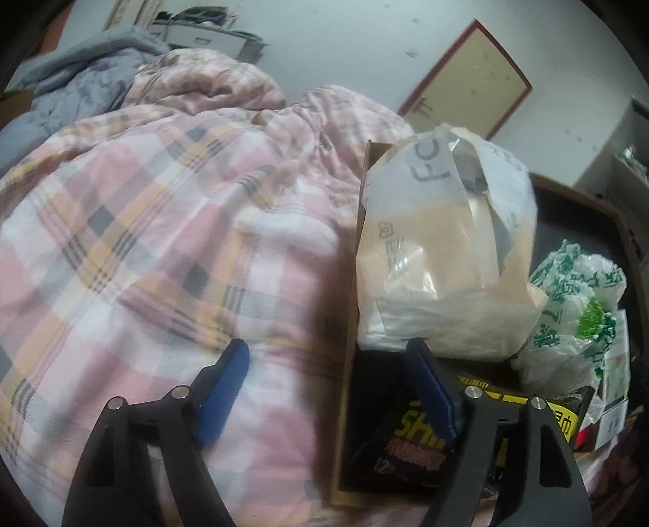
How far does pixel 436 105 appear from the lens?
150.6 centimetres

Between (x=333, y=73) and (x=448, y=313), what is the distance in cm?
195.5

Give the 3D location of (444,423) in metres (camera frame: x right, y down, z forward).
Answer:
(0.038, 0.048, 0.064)

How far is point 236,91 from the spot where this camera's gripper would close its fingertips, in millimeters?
497

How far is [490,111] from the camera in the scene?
1.453 m

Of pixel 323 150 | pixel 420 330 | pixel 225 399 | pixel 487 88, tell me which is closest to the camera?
pixel 225 399

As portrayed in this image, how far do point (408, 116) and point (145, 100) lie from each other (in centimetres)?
188.5

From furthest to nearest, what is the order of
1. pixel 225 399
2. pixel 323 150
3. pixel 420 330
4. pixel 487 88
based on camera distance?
pixel 487 88 > pixel 323 150 > pixel 420 330 > pixel 225 399

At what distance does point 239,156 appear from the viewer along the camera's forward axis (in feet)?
0.657

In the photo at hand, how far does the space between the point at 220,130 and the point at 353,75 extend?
5.935 feet

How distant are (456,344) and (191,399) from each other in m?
0.117

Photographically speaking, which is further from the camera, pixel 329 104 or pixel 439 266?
pixel 329 104

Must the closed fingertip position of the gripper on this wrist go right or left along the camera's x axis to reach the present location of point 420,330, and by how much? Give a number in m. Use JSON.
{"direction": "right", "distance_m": 0.043}

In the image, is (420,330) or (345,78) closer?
(420,330)

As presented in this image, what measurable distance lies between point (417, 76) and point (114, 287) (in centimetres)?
212.9

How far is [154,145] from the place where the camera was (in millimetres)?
136

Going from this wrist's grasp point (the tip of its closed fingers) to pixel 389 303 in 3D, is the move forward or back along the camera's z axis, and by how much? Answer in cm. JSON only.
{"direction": "back", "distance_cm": 3.1}

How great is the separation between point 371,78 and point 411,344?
199.4 cm

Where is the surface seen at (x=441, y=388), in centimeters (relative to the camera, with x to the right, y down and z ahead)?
(4.0, 3.9, 7.5)

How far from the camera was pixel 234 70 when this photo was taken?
359mm

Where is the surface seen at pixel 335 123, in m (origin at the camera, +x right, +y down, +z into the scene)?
(0.014, -0.249, 0.358)

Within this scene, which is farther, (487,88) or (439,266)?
(487,88)

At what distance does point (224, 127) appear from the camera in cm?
19.8

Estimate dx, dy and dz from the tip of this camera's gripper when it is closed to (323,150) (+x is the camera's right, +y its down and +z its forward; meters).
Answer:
(-0.004, -0.209, 0.189)

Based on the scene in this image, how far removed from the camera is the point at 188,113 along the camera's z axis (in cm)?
34.3

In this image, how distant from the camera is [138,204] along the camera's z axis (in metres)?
0.117

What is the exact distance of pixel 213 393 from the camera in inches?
2.92
